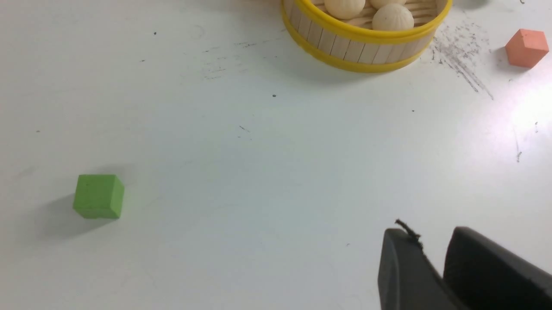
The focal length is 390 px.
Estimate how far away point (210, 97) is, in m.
0.478
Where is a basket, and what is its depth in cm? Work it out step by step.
Pixel: (357, 48)
Endpoints: (291, 36), (433, 36)
Size in the image = 433 - 291 = 142 px
Actual size ≈ 18.3 cm
Depth = focal length * actual size / size in the image = 390 * 18.3 / 142 = 50.3 cm
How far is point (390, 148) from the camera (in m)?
0.467
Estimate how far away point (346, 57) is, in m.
0.498
